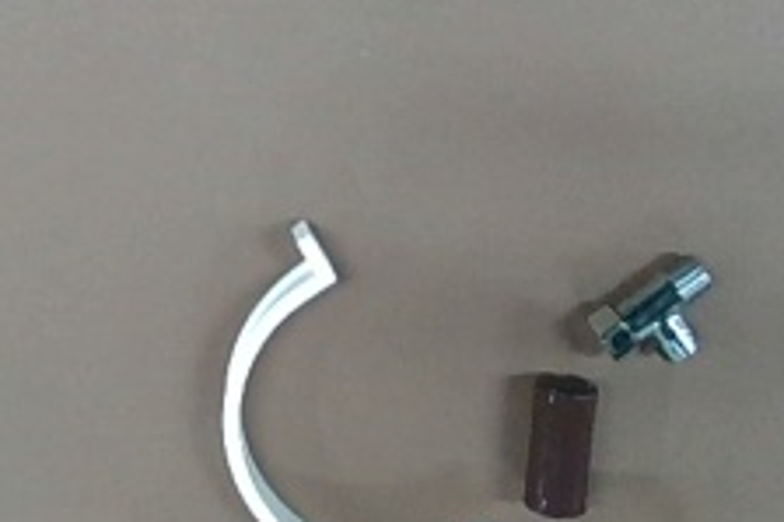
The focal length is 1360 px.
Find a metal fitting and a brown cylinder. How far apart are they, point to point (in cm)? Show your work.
Metal fitting: pixel (659, 299), depth ≈ 62.4 cm
Brown cylinder: pixel (561, 443), depth ≈ 63.0 cm
Difference in the image plane ≈ 8.1 cm
Depth difference = 63.0 - 62.4 = 0.6 cm
Distance = sqrt(difference in the image plane^2 + depth difference^2) = sqrt(8.1^2 + 0.6^2) = 8.1 cm
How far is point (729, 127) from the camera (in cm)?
63.4
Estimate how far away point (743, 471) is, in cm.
65.5
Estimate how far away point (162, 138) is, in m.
0.63
